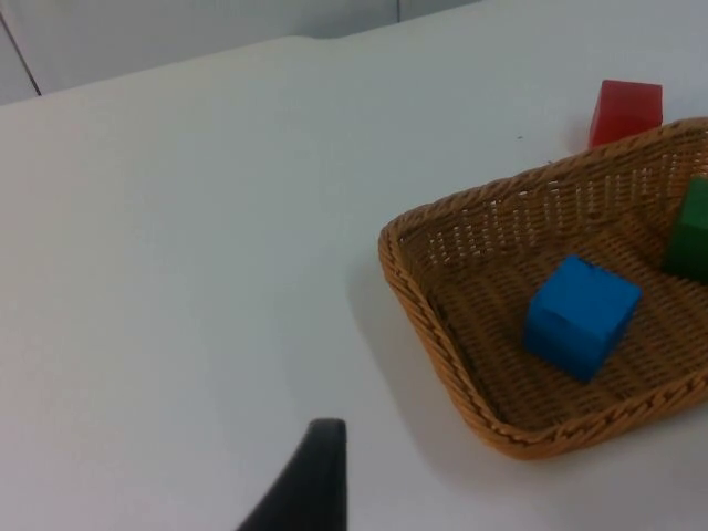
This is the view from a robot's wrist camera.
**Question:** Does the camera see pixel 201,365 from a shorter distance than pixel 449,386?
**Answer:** Nope.

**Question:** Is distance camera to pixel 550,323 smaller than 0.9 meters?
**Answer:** Yep.

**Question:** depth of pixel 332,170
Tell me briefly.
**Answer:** Depth: 0.603 meters.

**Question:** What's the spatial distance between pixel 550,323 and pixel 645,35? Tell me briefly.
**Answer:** My estimate is 0.441 meters.

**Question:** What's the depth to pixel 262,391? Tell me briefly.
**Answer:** It's roughly 0.460 meters from the lens.

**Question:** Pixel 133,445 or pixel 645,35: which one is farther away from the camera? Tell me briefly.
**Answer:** pixel 645,35

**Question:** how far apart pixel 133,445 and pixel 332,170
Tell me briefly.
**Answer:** Best guess: 0.288 meters.

